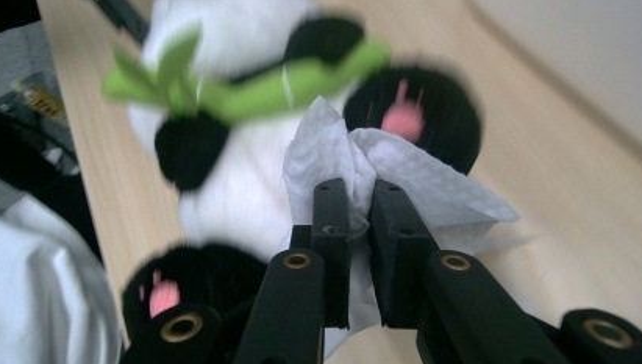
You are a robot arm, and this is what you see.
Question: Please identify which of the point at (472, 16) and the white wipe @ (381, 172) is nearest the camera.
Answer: white wipe @ (381, 172)

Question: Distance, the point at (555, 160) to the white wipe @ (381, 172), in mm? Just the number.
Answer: 173

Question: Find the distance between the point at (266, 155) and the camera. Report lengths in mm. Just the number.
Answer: 143

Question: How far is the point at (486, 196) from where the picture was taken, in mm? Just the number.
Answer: 109

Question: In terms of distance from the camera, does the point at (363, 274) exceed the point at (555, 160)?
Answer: No.

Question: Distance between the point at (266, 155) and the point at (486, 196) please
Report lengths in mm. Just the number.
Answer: 85

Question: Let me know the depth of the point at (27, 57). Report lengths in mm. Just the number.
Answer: 1285

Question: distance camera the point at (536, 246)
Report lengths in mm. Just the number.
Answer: 206

